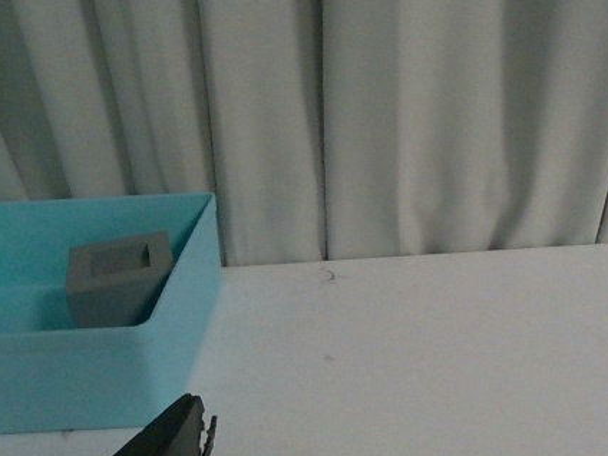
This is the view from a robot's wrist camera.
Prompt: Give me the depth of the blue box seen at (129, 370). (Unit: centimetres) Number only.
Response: 42.1

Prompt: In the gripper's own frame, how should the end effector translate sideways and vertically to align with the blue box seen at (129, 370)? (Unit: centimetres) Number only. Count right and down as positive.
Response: -18.3, 20.5

